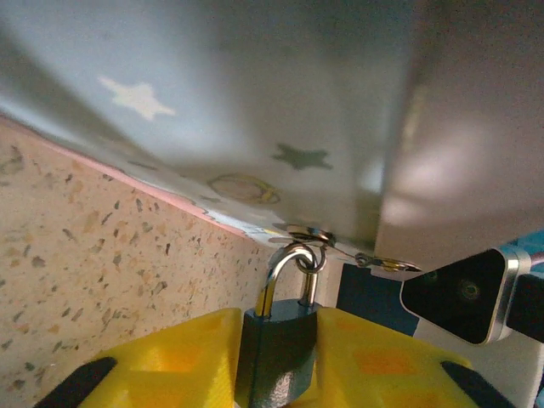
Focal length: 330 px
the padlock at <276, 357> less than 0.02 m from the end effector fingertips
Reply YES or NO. YES
